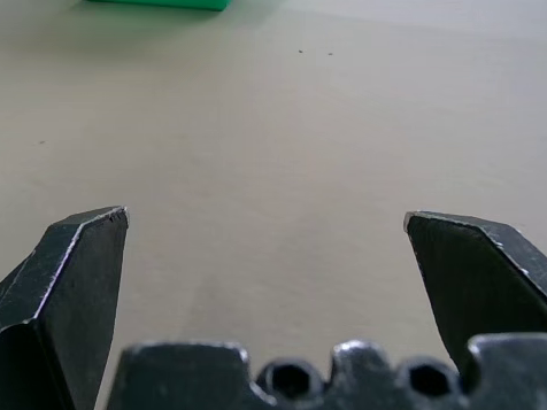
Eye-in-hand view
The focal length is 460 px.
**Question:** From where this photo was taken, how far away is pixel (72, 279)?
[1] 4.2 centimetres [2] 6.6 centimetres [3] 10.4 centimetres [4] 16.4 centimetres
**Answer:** [2]

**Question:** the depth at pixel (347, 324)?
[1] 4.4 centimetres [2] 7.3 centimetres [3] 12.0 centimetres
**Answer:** [3]

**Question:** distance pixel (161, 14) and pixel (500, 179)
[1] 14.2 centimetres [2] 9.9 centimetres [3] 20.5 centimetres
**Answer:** [3]

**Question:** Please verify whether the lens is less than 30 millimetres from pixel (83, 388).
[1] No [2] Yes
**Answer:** [1]

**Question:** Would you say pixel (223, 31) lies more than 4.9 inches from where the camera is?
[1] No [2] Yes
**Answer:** [2]

